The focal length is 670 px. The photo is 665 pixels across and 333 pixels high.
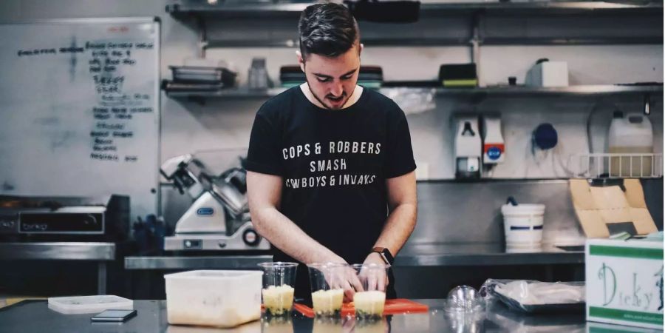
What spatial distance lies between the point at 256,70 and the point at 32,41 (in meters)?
1.31

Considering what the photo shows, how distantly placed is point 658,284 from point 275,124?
1072 mm

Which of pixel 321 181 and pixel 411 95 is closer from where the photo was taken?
pixel 321 181

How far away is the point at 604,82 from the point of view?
12.1 ft

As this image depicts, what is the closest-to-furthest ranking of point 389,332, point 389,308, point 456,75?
point 389,332
point 389,308
point 456,75

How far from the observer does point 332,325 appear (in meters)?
1.36

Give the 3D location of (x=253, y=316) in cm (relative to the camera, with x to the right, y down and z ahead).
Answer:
(-17, 32, 142)

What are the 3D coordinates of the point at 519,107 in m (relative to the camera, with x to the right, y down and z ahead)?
(1.03, -0.32, 3.69)

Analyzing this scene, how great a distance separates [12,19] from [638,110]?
3.54 meters

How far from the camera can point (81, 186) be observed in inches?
146

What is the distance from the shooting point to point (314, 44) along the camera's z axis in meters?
1.67

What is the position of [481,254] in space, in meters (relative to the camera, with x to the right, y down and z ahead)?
(0.68, 0.40, 3.04)

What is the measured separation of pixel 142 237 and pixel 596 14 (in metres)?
2.72

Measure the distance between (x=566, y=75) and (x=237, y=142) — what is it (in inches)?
70.0

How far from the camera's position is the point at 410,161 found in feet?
6.56

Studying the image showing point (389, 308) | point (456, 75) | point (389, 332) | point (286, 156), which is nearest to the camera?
point (389, 332)

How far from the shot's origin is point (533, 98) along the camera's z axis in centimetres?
369

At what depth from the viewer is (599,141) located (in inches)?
145

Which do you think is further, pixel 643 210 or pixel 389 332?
pixel 643 210

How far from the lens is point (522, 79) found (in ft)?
12.1

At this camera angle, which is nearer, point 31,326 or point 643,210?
point 31,326

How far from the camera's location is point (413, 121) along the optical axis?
3680 mm

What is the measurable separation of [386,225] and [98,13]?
8.39 feet
